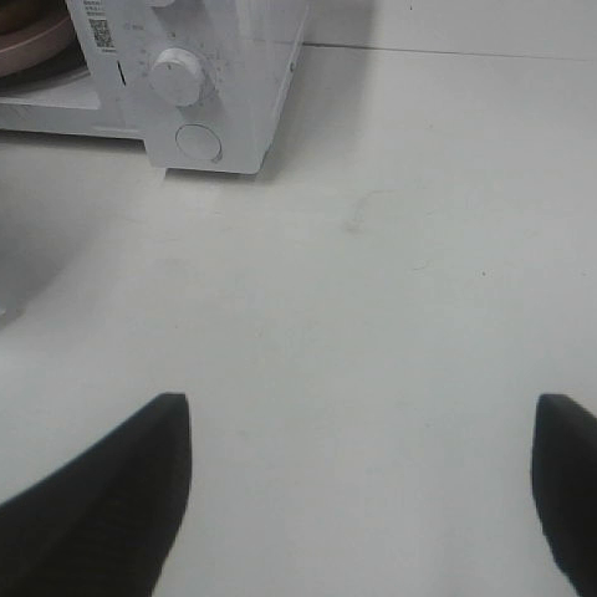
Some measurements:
Q: how much to move the arm left or right and up or down so it lines up with the microwave @ <222, 75>
(Unit: inches)
A: 3.8 inches to the left / 1.8 inches up
Q: depth from camera for the microwave @ <222, 75>
(Unit: inches)
A: 17.9 inches
